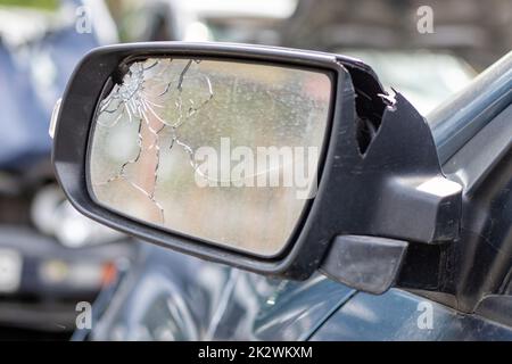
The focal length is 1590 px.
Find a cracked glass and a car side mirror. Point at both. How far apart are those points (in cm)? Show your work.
Cracked glass: pixel (211, 149), depth ≈ 115.8 cm
Car side mirror: pixel (255, 158), depth ≈ 112.7 cm
Difference in the image plane ≈ 3.3 cm
Depth difference = 115.8 − 112.7 = 3.1 cm
Straight-line distance = √(difference in the image plane² + depth difference²) = √(3.3² + 3.1²) = 4.5 cm
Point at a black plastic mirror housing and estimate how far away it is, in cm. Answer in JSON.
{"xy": [346, 162], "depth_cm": 102.9}
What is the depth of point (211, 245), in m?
1.152
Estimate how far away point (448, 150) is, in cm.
116.1
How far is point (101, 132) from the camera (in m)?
1.234
